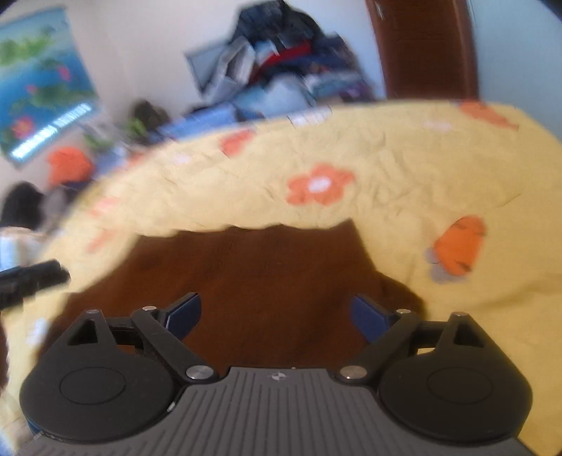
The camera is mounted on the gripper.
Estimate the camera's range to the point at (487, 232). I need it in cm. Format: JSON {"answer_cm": 20.6}
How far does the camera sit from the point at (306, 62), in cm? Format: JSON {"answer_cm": 161.7}
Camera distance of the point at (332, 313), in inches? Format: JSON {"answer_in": 7.7}
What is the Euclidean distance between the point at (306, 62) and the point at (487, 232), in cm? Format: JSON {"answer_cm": 189.6}
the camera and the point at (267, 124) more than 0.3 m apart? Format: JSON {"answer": true}
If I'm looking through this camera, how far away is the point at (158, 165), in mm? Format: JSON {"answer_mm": 676}
